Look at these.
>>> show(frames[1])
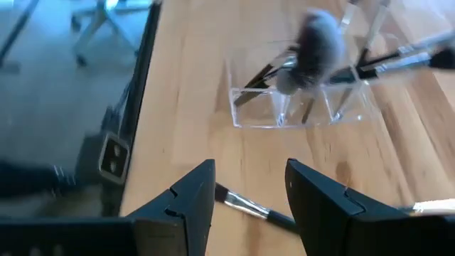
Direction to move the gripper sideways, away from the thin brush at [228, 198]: right.
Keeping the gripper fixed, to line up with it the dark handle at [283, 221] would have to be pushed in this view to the left.
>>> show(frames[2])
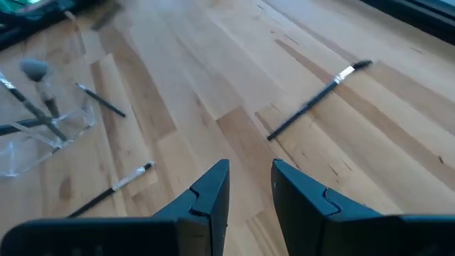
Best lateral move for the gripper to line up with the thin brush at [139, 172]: left.
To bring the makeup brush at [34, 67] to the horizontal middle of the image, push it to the right.
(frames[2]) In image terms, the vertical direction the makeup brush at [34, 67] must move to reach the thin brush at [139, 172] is down.
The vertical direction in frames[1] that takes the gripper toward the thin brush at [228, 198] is down.
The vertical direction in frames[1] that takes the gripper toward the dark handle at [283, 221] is down.
